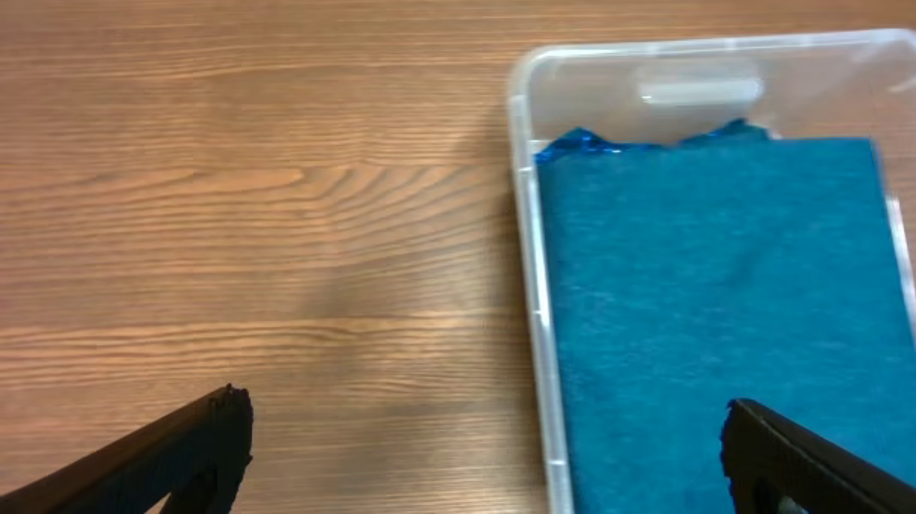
[request] How big is the gap between the gripper tips and the container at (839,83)?
[a] 11.1 inches [b] 15.9 inches
[reply] b
[request] How much space is there between your fingertips and the teal cloth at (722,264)?
[a] 9.9 inches [b] 6.4 inches [c] 15.3 inches
[reply] a
